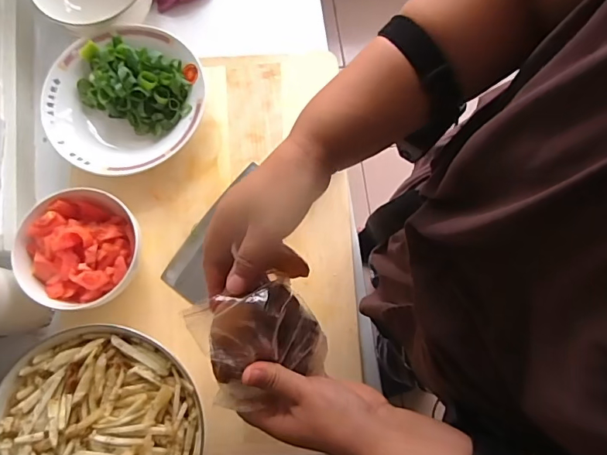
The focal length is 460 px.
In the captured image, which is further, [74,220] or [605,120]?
[74,220]

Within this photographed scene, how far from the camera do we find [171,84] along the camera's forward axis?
0.559m

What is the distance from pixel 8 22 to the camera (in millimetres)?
631

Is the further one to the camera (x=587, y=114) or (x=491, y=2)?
(x=491, y=2)

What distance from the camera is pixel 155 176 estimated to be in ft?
1.888

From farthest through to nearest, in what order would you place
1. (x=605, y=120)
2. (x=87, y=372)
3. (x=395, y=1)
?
(x=395, y=1) > (x=87, y=372) > (x=605, y=120)

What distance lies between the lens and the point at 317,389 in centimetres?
36.5

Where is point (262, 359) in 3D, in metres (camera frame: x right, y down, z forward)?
(-0.034, 0.107, 0.369)

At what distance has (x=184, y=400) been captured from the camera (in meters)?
0.437

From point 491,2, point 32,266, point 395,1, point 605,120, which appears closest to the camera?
point 605,120

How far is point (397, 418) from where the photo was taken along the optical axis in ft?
1.194

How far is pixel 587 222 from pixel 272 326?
227 millimetres

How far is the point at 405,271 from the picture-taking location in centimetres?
44.5

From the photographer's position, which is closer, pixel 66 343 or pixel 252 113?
pixel 66 343

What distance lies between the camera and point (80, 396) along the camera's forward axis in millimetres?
436

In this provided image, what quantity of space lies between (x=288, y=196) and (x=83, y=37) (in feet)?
1.375

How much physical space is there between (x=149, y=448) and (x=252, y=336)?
169mm

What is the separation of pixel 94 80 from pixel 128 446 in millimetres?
420

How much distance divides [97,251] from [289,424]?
0.923 ft

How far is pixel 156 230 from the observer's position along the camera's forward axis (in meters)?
0.554

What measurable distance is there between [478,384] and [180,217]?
37.3cm

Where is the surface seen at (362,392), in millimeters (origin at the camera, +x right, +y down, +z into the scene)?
(49, 137, 379)

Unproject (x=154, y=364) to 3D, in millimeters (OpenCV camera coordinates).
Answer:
(-144, 132, 442)
